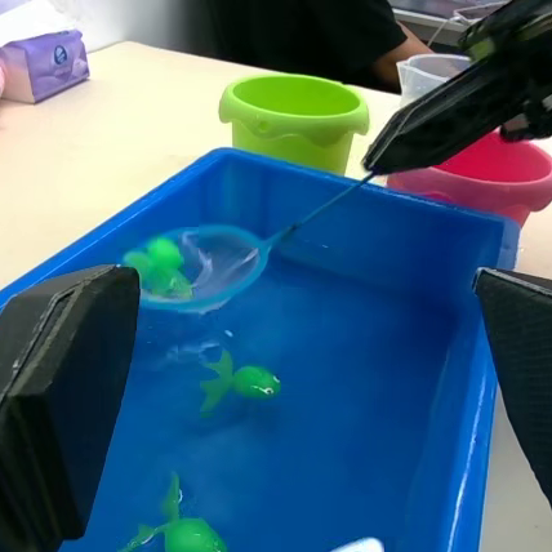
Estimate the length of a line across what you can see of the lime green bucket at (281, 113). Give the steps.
Real size ≈ 10.7 cm
Endpoints: (221, 99), (362, 134)
Size in the image = √((362 − 221)² + (134 − 99)²) = 145 px
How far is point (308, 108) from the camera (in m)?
0.431
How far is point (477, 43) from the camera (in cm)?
24.8
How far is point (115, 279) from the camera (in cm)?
8.2
